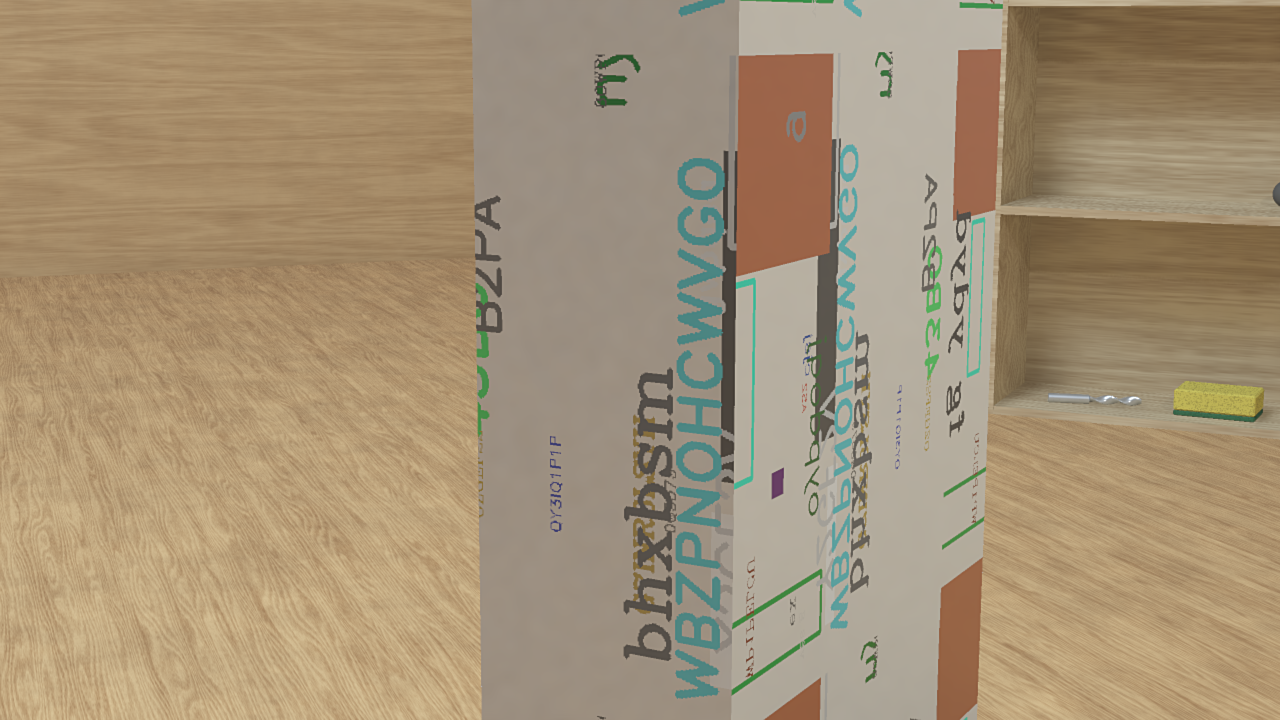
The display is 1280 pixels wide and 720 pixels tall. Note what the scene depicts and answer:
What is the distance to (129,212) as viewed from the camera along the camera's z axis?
344.3 centimetres

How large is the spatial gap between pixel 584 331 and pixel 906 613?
8.4 centimetres

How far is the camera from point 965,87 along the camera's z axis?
11.54 inches

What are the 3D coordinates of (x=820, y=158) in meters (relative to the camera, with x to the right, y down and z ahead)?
(0.024, -0.027, 0.246)

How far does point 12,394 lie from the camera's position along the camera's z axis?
90.83 inches

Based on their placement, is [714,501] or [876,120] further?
[876,120]

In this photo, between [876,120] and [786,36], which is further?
[876,120]

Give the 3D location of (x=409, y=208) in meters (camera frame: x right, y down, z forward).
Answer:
(-0.456, -0.299, 3.630)

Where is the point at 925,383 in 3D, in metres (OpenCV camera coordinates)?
(0.045, 0.004, 0.289)

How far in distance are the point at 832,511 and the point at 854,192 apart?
0.148 ft

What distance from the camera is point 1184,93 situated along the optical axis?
87.07 inches

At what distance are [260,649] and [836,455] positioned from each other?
3.813 ft

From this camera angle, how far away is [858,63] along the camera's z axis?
254 mm

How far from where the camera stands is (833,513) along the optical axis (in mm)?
261

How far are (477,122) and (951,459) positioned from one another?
0.11m

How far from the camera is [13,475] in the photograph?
1890 mm

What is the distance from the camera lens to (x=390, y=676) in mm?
1306

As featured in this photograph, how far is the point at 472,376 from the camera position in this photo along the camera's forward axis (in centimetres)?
243.3

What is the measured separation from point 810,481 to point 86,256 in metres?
3.35

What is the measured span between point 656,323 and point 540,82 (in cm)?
3.5
